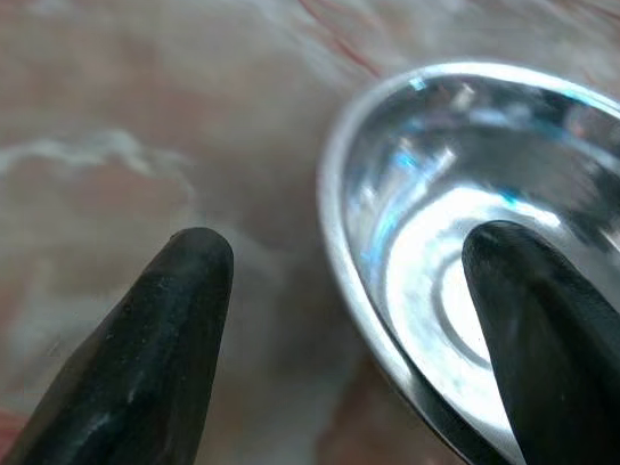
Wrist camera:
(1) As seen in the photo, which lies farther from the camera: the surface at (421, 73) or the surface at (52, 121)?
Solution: the surface at (52, 121)
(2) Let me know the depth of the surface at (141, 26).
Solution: ~21.4 centimeters
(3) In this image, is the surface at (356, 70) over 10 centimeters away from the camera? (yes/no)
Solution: yes
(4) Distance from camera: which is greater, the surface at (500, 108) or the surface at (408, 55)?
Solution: the surface at (408, 55)
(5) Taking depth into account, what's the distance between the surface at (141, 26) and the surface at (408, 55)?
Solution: ~13.3 centimeters
